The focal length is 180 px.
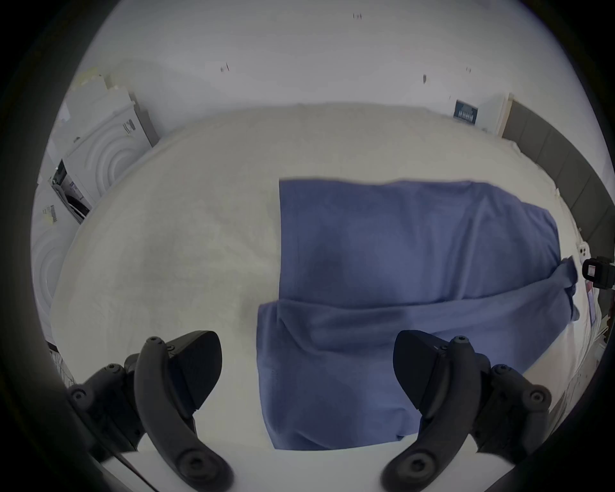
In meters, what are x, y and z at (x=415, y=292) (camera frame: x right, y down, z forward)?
(0.113, 0.048, 0.165)

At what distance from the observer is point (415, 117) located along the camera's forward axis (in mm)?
495

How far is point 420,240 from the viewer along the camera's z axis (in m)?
0.195

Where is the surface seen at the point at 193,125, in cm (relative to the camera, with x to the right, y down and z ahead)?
(-59.1, -62.7, 67.7)

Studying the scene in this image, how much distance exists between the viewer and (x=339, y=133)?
374mm

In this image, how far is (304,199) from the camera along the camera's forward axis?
0.219 metres

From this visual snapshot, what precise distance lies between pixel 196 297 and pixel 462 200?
402mm

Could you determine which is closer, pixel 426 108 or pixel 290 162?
pixel 290 162

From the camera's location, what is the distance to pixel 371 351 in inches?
5.53

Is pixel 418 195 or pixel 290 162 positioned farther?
pixel 290 162

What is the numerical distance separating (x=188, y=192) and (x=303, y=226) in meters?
0.254

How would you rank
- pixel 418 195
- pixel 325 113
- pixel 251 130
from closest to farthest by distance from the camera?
pixel 418 195 → pixel 251 130 → pixel 325 113

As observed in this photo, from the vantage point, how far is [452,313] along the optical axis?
14.4 centimetres

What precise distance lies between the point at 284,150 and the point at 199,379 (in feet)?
1.243

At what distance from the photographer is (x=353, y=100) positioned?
2.264 ft

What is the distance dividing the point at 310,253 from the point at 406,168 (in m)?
0.245

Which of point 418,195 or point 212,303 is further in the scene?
point 418,195

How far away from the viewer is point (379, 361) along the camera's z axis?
0.135 m

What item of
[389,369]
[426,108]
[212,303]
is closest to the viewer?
[389,369]

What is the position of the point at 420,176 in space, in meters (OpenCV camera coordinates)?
(0.199, -0.124, 0.267)

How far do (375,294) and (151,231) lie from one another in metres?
0.364

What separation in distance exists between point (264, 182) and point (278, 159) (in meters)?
0.072

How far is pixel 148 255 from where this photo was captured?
8.58 inches
